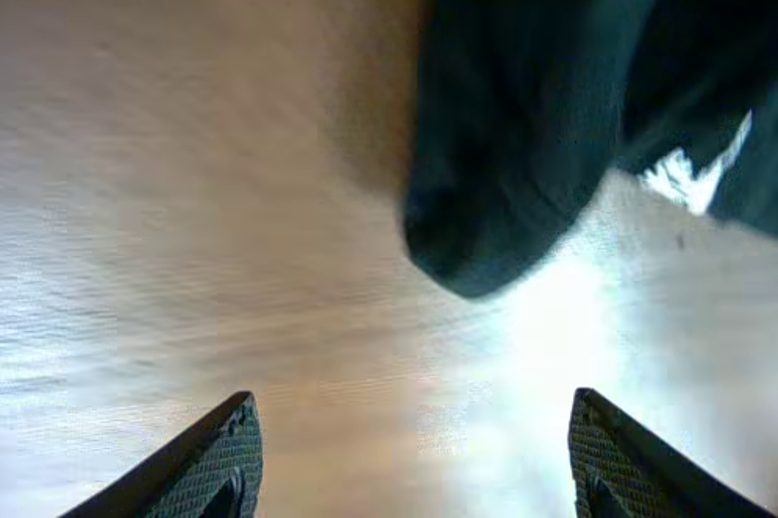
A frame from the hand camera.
(1) In the wrist camera image, does the gripper need to move up or down to point straight at the dark cloth near (772, 27)?
Solution: up
(2) How far should the hand move laterally to line up with the dark cloth near (772, 27) (meters)? Count right as positive.
Solution: 0.100
(3) how far do I still have to push forward to be even with the dark cloth near (772, 27)
Give it in meters.
Solution: 0.083
